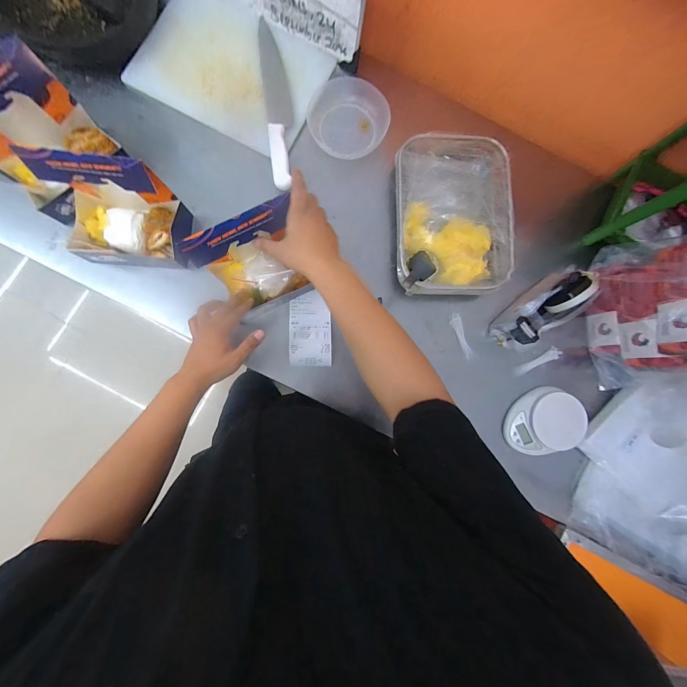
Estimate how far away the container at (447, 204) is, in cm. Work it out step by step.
Opposite edges: (454, 134), (454, 295)
Actual size across the line of sight ≈ 31.1 cm
Size in the image = 295 − 134 = 161 px
Focal length ≈ 290 px
Depth = focal length × actual size / size in the image = 290 × 31.1 / 161 = 56.0 cm
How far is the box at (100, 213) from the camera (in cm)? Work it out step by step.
Opposite edges: (11, 146), (187, 267)
Actual size across the line of sight ≈ 34.3 cm
Size in the image = √((187 − 11)² + (267 − 146)²) = 214 px
Depth = focal length × actual size / size in the image = 290 × 34.3 / 214 = 46.5 cm
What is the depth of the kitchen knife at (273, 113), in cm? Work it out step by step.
Opposite edges: (263, 18), (283, 191)
Actual size across the line of sight ≈ 33.3 cm
Size in the image = √((283 − 263)² + (191 − 18)²) = 174 px
Depth = focal length × actual size / size in the image = 290 × 33.3 / 174 = 55.5 cm
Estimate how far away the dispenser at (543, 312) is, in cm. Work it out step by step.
Opposite edges: (496, 339), (595, 274)
Actual size across the line of sight ≈ 22.1 cm
Size in the image = √((595 − 496)² + (339 − 274)²) = 118 px
Depth = focal length × actual size / size in the image = 290 × 22.1 / 118 = 54.3 cm
